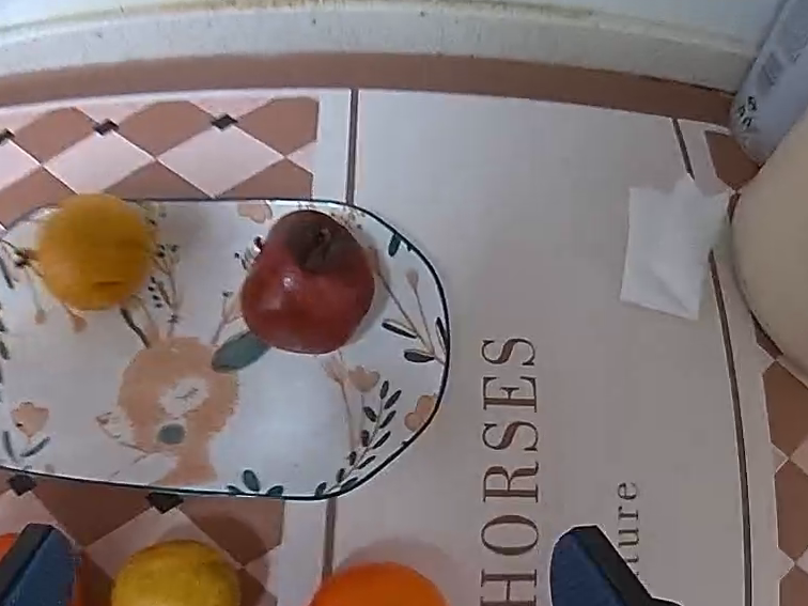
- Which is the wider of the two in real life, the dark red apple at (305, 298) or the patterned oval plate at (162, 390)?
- The patterned oval plate.
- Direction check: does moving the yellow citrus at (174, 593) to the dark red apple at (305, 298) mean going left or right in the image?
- Right.
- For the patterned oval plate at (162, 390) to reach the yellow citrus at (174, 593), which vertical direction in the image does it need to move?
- Down.
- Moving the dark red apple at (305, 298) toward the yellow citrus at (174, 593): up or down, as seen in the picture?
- Down.
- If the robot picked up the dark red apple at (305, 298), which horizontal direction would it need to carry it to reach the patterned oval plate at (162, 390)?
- Left.
